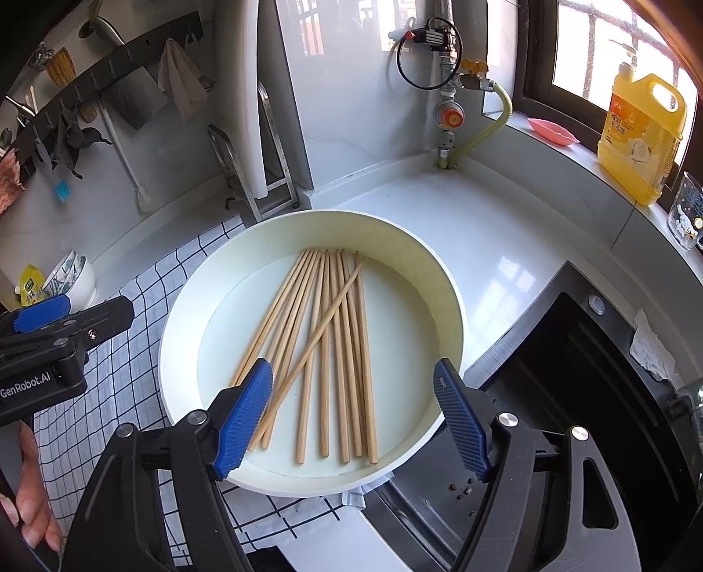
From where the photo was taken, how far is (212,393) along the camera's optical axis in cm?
24.2

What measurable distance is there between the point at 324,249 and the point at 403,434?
23.4cm

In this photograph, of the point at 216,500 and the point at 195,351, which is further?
the point at 195,351

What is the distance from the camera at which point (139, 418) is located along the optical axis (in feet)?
0.813

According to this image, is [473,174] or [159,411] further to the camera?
[473,174]

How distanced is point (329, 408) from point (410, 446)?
0.090 m

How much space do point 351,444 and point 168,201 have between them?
0.594 meters

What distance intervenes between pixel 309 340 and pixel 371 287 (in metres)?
0.090

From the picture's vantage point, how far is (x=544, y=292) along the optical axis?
30.3 cm

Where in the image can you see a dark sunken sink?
[585,379]

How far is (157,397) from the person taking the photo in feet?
0.871

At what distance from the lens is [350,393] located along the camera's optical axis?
0.232 metres

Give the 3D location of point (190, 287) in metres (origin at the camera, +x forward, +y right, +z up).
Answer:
(0.262, -0.181, 0.014)

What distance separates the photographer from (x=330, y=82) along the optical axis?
0.284 m

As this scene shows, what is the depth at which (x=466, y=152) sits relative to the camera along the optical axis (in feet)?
1.388

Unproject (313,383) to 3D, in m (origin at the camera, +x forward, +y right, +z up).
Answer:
(0.243, -0.037, -0.077)

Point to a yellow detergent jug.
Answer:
[642, 136]

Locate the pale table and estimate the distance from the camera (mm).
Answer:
(495, 247), 355 mm

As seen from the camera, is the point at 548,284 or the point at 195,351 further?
the point at 548,284

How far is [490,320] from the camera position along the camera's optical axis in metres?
0.290
